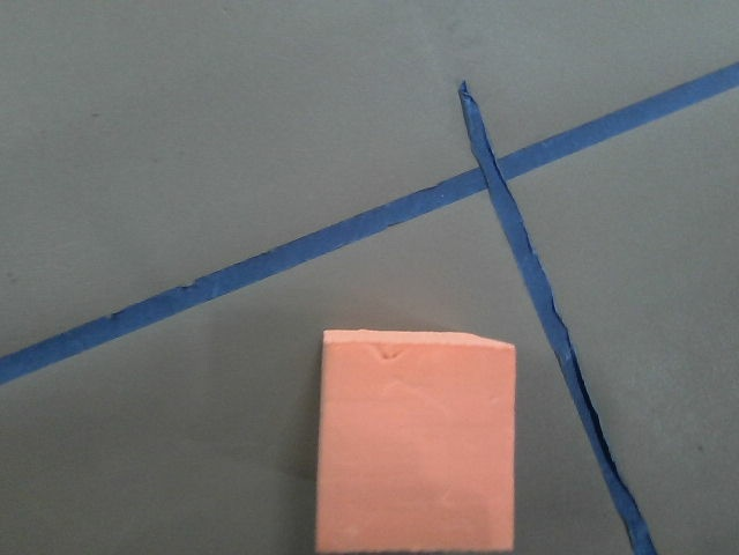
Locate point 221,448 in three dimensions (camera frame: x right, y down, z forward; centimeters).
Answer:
(-6.0, 6.7, 21.6)

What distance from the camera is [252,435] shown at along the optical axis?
0.217 metres

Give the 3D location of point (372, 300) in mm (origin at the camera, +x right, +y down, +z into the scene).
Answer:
(1, 8, 223)

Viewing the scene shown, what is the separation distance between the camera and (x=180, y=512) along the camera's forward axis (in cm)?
21.4

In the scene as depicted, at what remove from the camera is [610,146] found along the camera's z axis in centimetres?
23.4

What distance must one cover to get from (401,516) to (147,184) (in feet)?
0.517

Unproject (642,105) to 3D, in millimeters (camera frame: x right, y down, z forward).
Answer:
(120, -77, 236)

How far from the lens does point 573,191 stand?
9.13 inches

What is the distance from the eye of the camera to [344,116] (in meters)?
0.224

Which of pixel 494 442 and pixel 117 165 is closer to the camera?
pixel 494 442

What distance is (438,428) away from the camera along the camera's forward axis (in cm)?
16.3

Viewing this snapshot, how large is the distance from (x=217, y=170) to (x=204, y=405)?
0.095 m

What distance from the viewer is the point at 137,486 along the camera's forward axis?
0.698 feet

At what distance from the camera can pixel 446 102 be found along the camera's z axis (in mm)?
229

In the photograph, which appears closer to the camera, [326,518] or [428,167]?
[326,518]

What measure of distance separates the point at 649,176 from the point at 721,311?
6.8 cm

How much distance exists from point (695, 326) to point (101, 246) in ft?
0.830

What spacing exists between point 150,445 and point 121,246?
0.080m

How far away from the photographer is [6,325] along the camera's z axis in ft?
0.689

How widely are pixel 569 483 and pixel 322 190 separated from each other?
0.162 m

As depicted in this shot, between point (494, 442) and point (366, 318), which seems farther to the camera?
point (366, 318)
